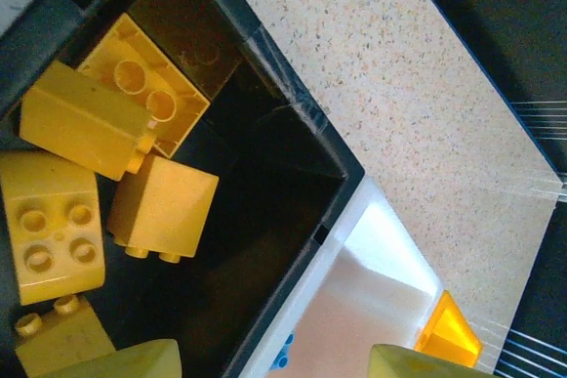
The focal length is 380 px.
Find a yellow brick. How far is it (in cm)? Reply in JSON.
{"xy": [161, 205], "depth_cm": 15.6}
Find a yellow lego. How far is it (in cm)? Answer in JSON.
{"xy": [48, 192], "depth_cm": 14.0}
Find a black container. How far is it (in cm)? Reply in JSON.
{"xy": [289, 173], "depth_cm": 17.6}
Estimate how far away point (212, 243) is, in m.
0.19
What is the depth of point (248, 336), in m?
0.14
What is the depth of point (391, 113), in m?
0.29
